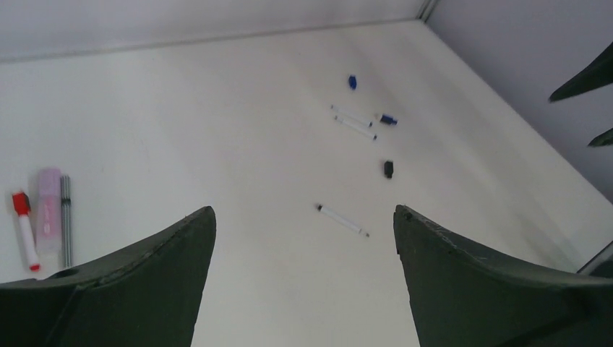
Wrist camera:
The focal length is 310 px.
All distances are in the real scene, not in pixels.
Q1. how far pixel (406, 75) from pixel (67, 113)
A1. About 66.6 cm.

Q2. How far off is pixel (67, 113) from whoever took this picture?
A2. Around 46.7 cm.

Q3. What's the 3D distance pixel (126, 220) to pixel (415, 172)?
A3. Just about 46.6 cm.

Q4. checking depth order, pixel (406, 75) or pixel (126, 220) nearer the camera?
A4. Pixel (126, 220) is nearer the lens.

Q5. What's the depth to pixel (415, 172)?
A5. About 56.4 cm from the camera.

